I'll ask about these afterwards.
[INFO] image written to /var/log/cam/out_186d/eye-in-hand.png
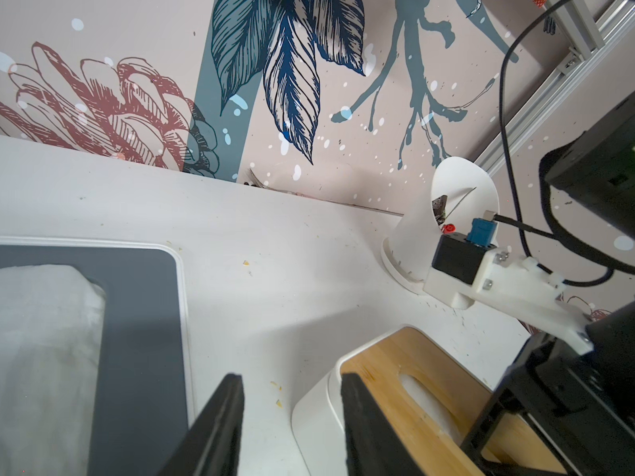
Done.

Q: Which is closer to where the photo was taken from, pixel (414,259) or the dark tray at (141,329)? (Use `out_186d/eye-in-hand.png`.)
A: the dark tray at (141,329)
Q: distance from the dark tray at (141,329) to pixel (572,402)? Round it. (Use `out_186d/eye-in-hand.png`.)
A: approximately 27 centimeters
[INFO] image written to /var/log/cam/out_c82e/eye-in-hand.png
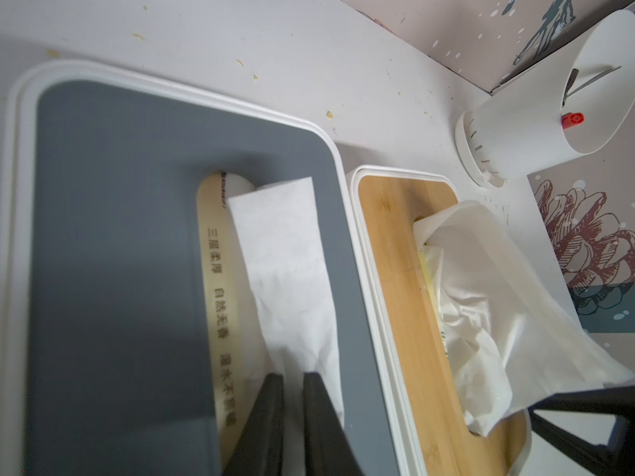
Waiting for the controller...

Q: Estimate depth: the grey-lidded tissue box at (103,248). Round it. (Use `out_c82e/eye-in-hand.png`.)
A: approximately 8 centimeters
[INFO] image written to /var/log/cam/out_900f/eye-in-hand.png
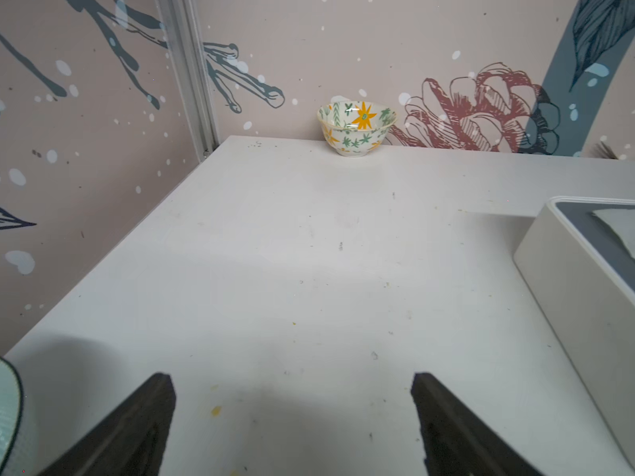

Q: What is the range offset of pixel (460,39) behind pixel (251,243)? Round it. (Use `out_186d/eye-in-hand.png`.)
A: approximately 14 centimeters
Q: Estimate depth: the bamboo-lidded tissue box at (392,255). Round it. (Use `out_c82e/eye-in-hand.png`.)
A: approximately 16 centimeters
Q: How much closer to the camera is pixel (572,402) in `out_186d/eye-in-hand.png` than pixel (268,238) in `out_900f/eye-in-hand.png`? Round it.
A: 15 centimeters
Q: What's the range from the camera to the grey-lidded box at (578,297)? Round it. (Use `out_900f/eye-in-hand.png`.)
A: approximately 20 centimeters
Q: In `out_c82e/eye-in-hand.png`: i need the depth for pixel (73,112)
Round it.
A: approximately 8 centimeters
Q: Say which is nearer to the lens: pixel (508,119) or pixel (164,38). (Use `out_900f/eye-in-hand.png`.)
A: pixel (164,38)
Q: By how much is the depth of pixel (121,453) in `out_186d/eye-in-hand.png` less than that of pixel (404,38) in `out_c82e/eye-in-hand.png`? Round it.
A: 28 centimeters
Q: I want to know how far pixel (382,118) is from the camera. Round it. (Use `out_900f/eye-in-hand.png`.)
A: approximately 44 centimeters
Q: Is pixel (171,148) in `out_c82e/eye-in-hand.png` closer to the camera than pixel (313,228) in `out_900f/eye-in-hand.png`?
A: yes
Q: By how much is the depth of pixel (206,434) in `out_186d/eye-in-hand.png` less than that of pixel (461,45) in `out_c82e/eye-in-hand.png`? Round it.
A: 44 centimeters
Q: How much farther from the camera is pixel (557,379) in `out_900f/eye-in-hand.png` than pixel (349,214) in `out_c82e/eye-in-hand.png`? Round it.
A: 5 centimeters
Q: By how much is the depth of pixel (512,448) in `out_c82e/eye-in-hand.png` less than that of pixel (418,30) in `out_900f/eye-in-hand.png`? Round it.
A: 22 centimeters
